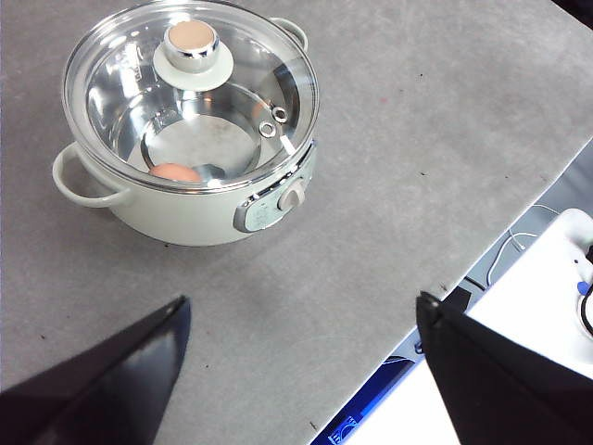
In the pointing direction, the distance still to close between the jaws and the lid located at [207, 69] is 27cm.
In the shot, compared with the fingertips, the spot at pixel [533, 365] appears lower.
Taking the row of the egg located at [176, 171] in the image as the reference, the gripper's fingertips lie below it.
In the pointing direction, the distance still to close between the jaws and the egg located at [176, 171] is 30cm.
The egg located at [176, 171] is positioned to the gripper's left.
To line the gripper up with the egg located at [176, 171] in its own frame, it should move 13cm to the left and 3cm down.
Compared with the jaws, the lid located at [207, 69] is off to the left.
